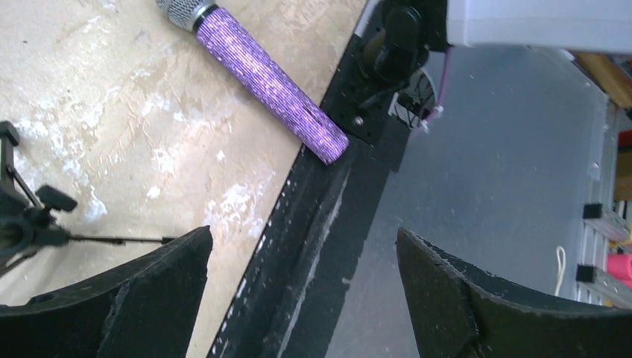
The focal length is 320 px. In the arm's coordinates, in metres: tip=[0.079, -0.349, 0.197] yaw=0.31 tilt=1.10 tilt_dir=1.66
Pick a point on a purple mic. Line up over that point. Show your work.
Purple mic: at (196, 15)
Spot straight below the gripper: (235, 242)
Offset right in the image ≈ -0.056 m
Offset up in the image ≈ 0.204 m
Image right, in the arm's axes = (cos(yaw), sin(yaw)) = (cos(0.31), sin(0.31)) = (0.952, 0.305)
Image up, in the arm's axes = (-sin(yaw), cos(yaw)) = (-0.305, 0.952)
Move = offset right * image right + offset up * image up = -0.056 * (0.952, 0.305) + 0.204 * (-0.305, 0.952) = (-0.116, 0.177) m
Target = tip + move = (0.079, -0.349) + (-0.116, 0.177) = (-0.037, -0.172) m
Distance to move = sqrt((-0.116)^2 + 0.177^2) = 0.212 m
Lined up before moving (within 0.02 m)? 0.212 >= 0.02, so no
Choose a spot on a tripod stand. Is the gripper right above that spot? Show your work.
Tripod stand: at (31, 231)
Spot straight below the gripper: (235, 242)
Offset right in the image ≈ -0.128 m
Offset up in the image ≈ 0.002 m
Image right, in the arm's axes = (cos(yaw), sin(yaw)) = (cos(0.31), sin(0.31)) = (0.952, 0.305)
Image up, in the arm's axes = (-sin(yaw), cos(yaw)) = (-0.305, 0.952)
Move = offset right * image right + offset up * image up = -0.128 * (0.952, 0.305) + 0.002 * (-0.305, 0.952) = (-0.122, -0.037) m
Target = tip + move = (0.079, -0.349) + (-0.122, -0.037) = (-0.043, -0.386) m
Distance to move = sqrt((-0.122)^2 + (-0.037)^2) = 0.127 m
Lined up (within 0.02 m)? 0.127 >= 0.02, so no
